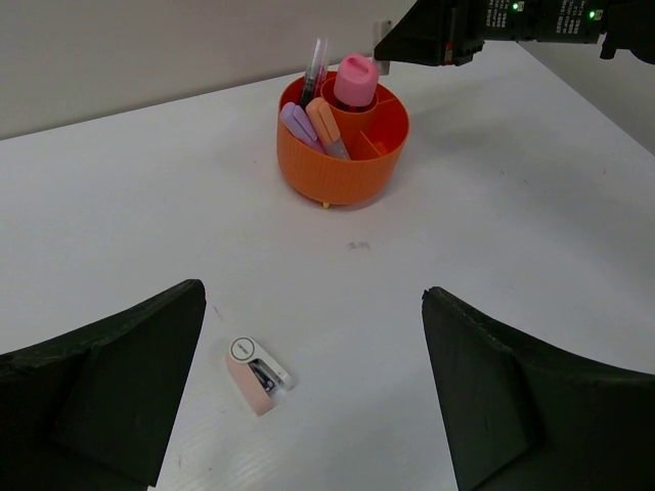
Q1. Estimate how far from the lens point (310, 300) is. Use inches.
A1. 16.6 inches

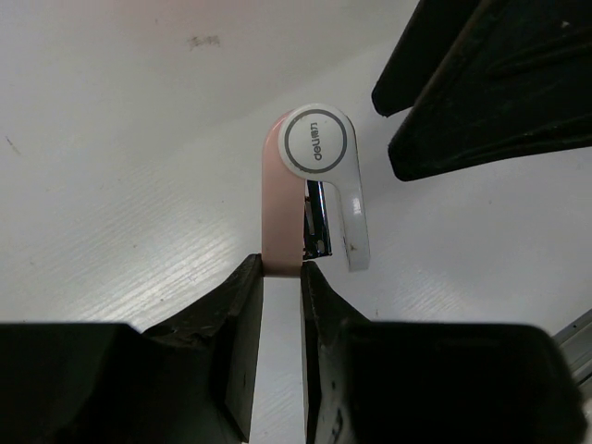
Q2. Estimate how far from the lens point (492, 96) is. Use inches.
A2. 3.6 inches

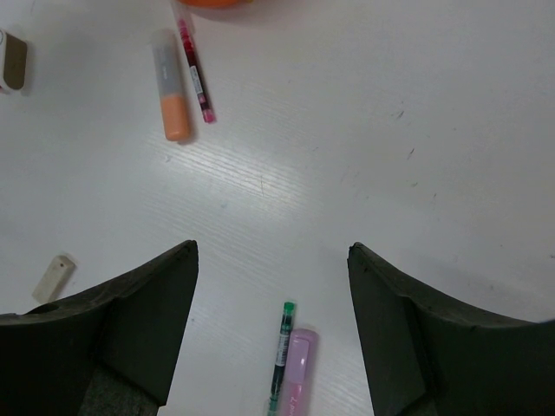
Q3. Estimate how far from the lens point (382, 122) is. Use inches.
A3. 12.4 inches

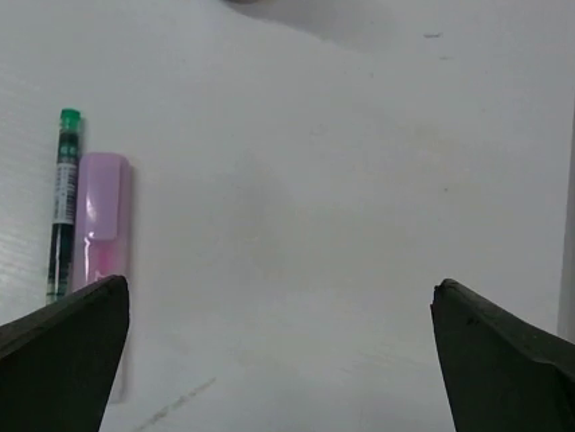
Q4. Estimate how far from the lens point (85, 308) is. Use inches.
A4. 4.8 inches

